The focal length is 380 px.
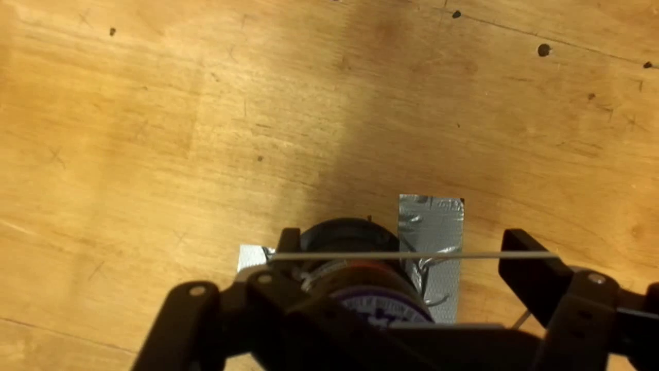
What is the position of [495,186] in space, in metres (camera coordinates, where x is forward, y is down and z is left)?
(0.283, 0.000, -0.122)

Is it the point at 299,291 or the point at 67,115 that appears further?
the point at 67,115

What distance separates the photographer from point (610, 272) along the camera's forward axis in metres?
0.284

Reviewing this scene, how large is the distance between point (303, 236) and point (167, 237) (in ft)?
0.341

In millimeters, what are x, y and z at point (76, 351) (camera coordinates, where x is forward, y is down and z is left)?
(288, 125, 194)

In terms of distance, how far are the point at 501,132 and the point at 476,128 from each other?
19 millimetres

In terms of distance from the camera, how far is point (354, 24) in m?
0.279

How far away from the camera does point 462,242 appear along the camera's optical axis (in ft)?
0.930

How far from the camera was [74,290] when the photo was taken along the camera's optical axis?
28.8 centimetres

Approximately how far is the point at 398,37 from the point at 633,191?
0.685ft

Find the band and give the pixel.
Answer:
(479, 255)

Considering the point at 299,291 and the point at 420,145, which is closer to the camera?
the point at 299,291

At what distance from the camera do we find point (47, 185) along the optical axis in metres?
0.286

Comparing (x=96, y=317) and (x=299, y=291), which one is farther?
(x=96, y=317)

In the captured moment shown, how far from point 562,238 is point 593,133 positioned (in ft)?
0.267

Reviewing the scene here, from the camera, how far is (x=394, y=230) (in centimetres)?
28.4

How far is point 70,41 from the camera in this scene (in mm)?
281

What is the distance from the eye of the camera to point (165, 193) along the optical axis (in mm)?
285
